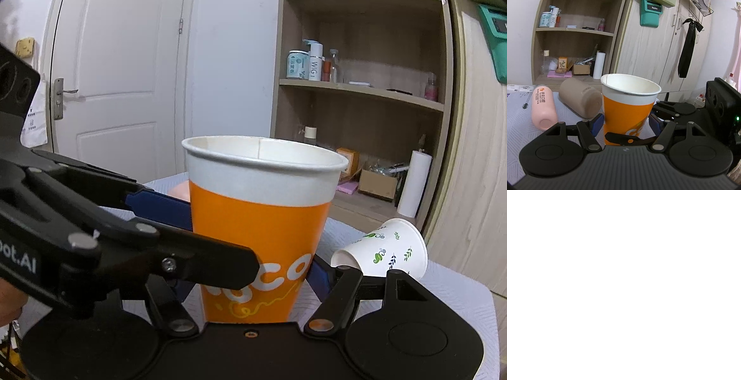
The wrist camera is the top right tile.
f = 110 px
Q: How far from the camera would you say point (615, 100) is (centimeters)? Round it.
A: 12
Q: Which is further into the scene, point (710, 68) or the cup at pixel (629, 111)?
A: point (710, 68)
